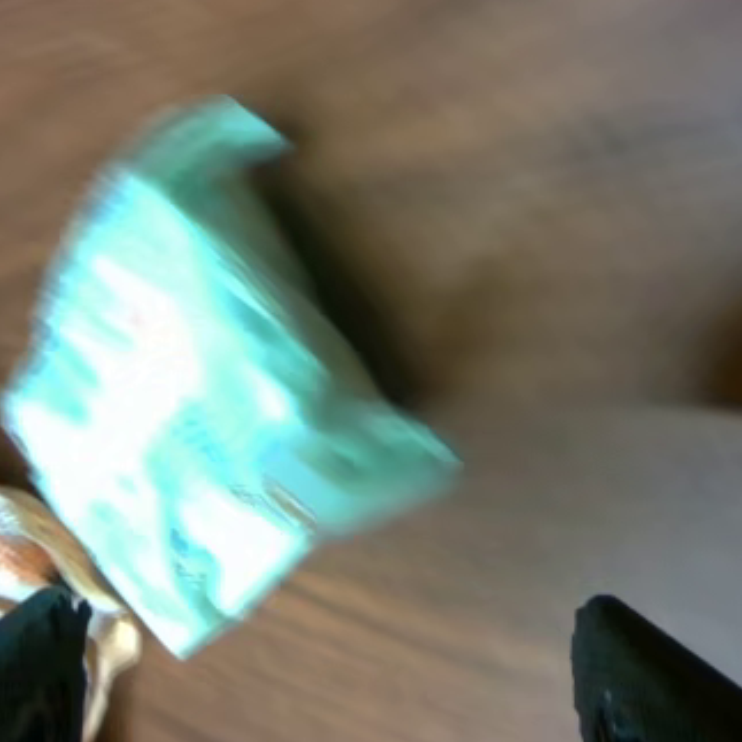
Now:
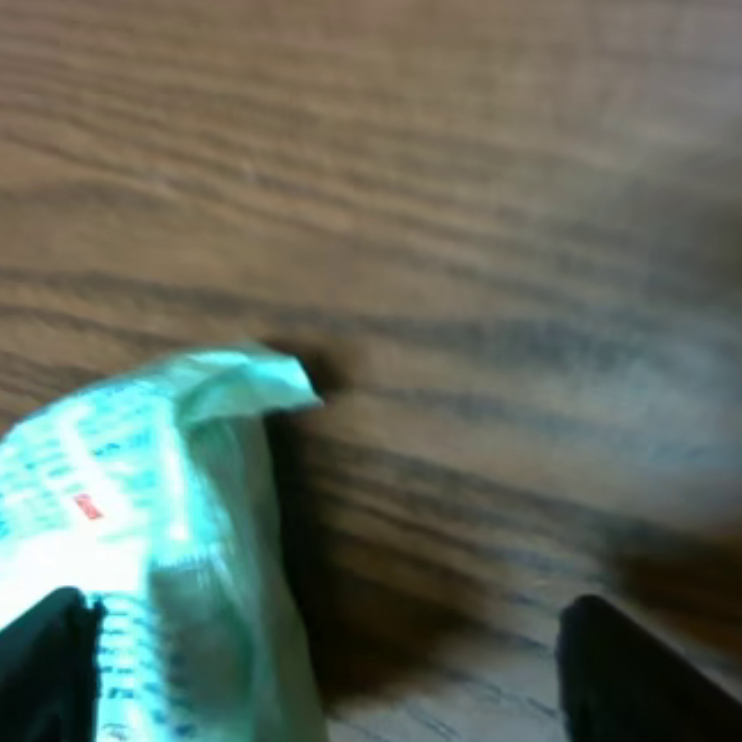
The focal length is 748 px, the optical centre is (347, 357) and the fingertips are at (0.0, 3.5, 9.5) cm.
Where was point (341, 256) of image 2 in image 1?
[265, 18]
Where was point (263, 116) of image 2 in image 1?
out of view
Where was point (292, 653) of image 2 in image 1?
[336, 361]
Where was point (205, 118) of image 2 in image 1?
out of view
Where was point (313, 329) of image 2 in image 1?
[266, 94]
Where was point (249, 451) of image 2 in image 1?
[243, 205]
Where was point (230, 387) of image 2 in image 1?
[206, 155]
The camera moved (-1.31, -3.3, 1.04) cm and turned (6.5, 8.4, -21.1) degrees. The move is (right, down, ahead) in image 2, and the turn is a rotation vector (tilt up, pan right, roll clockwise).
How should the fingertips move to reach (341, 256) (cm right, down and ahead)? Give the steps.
Match in image 1: (265, 18)
Lens distortion: small
With the camera's turn undone = (265, 18) rotated by (-6.5, -8.4, 21.1) degrees = (270, 84)
Shift in y = 84 - 256 = -172 px
Pixels from centre = 84 - 357 = -273 px
Depth = (focal length × move down - pixels from centre × move ahead) / shift = (748 × (-3.3) - (-273) × 1.04) / (-172) = (-2468.4 - (-283.92)) / (-172) = -2184.48 / (-172) = 12.7 cm
Right of the camera = (x - centre x) × depth / focal length = (341 - 347) × 12.7 / 748 = -0.1 cm
Down from the camera = (y - centre y) × depth / focal length = (256 - 357) × 12.7 / 748 = -1.7 cm
Offset = (right, down, depth) - fingertips = (-0.1, -1.7, 12.7) - (0.0, 3.5, 9.5) = (-0.1, -5.2, 3.2) cm
Would closing now pinch that exact spot? no
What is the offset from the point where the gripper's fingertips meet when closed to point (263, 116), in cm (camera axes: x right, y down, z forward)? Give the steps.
Match in image 1: out of view, so can't triangulate
Depth by eye ≈ 13.4 cm
Right of the camera = (x - centre x) × depth / focal length = (263 - 347) × 13.4 / 748 = -1.5 cm
Down from the camera = (y - centre y) × depth / focal length = (116 - 357) × 13.4 / 748 = -4.3 cm
Offset = (right, down, depth) - fingertips = (-1.5, -4.3, 13.4) - (0.0, 3.5, 9.5) = (-1.5, -7.8, 3.9) cm
Would closing now pinch that exact spot? no
